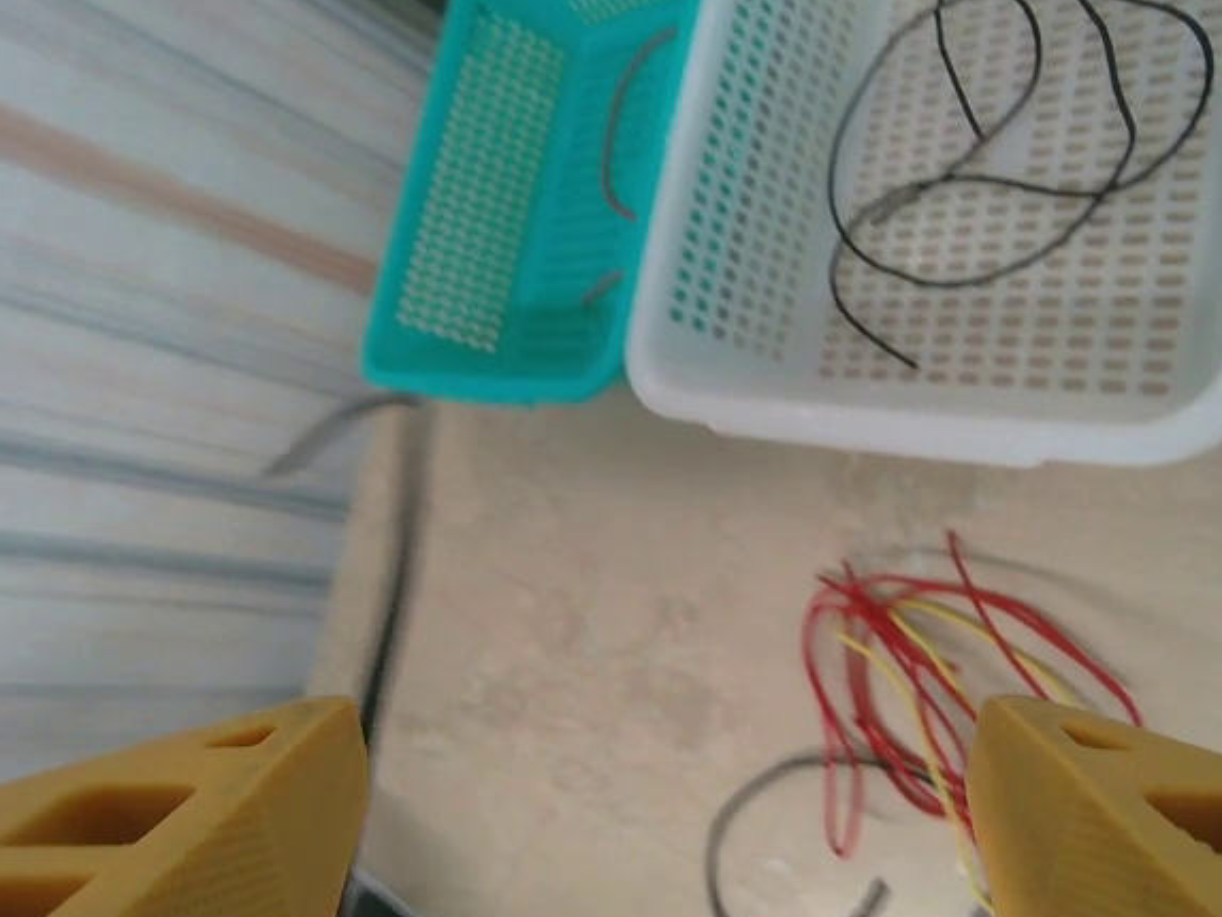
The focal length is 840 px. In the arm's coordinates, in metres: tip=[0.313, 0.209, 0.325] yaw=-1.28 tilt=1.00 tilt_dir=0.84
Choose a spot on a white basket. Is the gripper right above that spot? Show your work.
White basket: pixel (1131, 350)
Where the gripper would land: (1187, 728)
Error right in the image ~ 0.008 m (measured parallel to the ground, though from here the point appears left of the landing spot)
Error up in the image ~ 0.152 m
Image right, in the arm's axes = (cos(yaw), sin(yaw)) = (cos(-1.28), sin(-1.28)) = (0.287, -0.958)
Image up, in the arm's axes = (-sin(yaw), cos(yaw)) = (0.958, 0.287)
Move = error right * image right + error up * image up = 0.008 * (0.287, -0.958) + 0.152 * (0.958, 0.287) = (0.148, 0.036) m
New position = tip + move = (0.313, 0.209) + (0.148, 0.036) = (0.461, 0.245) m
Length of the move = sqrt(0.148**2 + 0.036**2) = 0.152 m
Lined up (within 0.02 m)? 0.152 >= 0.02, so no
